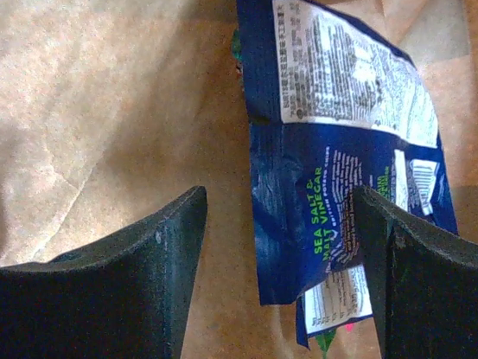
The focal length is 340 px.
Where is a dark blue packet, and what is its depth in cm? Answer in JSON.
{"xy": [328, 161], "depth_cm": 14.4}
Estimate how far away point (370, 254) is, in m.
0.122
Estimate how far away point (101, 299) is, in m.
0.063
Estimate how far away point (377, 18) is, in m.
0.287
